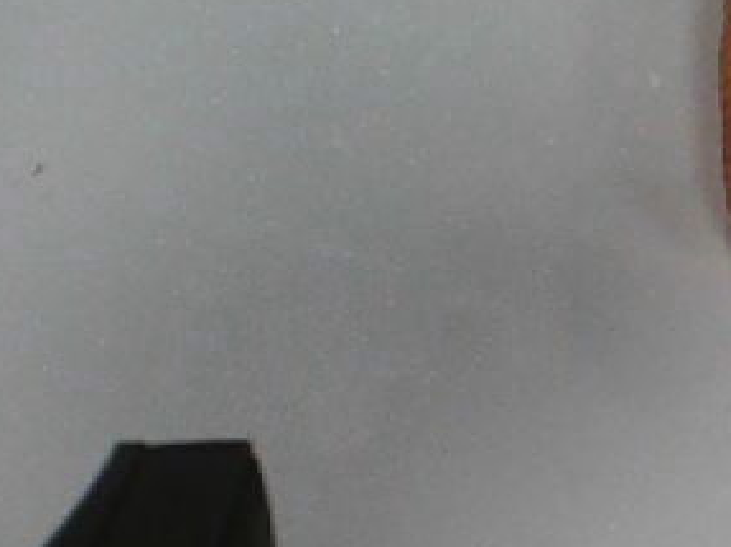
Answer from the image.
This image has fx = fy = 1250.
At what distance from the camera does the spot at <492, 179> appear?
That's 32.2 centimeters.
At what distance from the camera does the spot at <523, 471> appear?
That's 30.9 centimeters.
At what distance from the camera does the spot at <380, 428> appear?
That's 31.4 centimeters.
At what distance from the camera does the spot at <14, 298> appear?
That's 32.9 centimeters.
